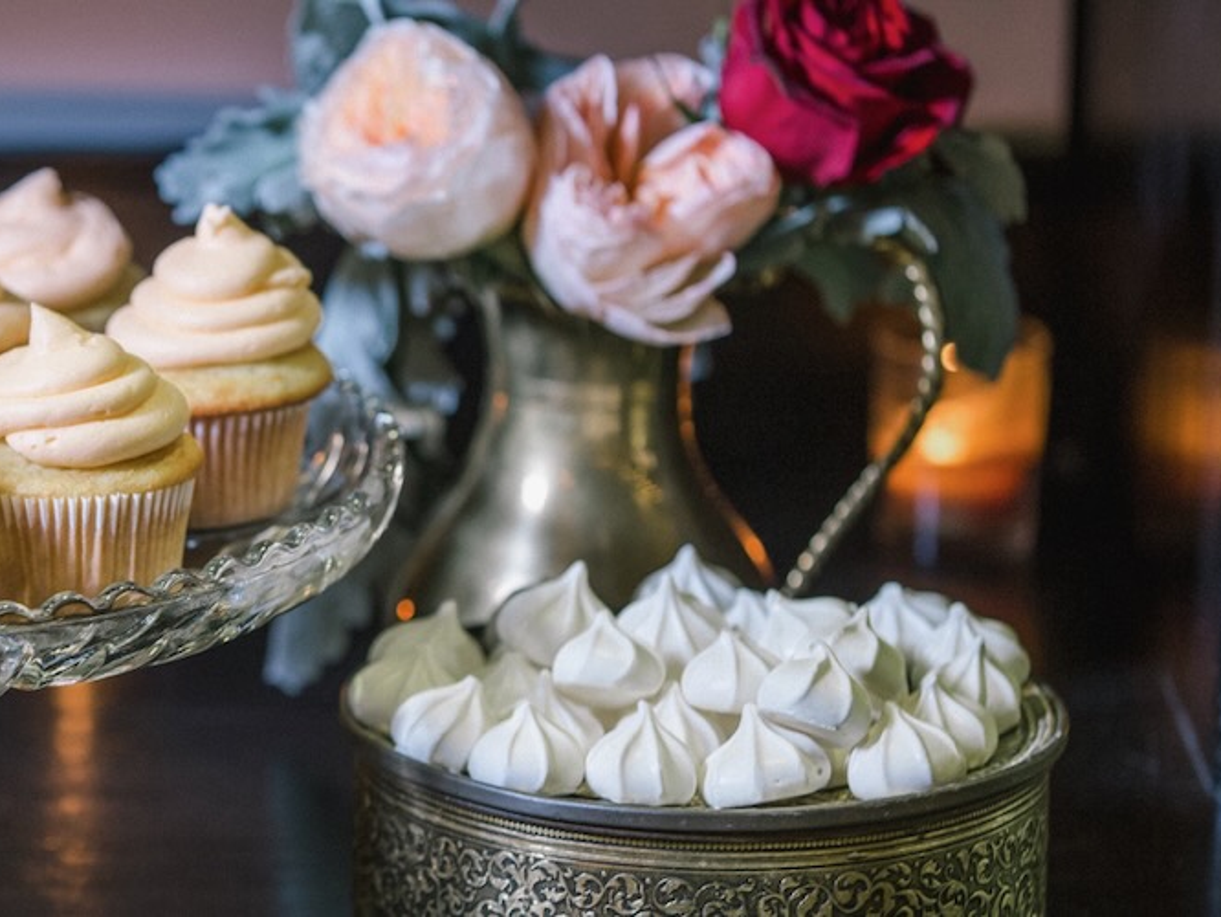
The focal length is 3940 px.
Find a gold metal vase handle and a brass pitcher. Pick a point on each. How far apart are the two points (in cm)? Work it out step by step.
Gold metal vase handle: at (906, 433), depth: about 114.2 cm
Brass pitcher: at (607, 464), depth: about 117.8 cm
Gap across the image: about 8.3 cm
Depth gap = 117.8 - 114.2 = 3.6 cm
Distance = sqrt(gap across the image^2 + depth gap^2) = sqrt(8.3^2 + 3.6^2) = 9.0 cm
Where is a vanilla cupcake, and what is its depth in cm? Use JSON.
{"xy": [233, 360], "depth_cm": 111.0}
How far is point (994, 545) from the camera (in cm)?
139.5
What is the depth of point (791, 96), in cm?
109.7
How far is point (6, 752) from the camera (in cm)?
119.9
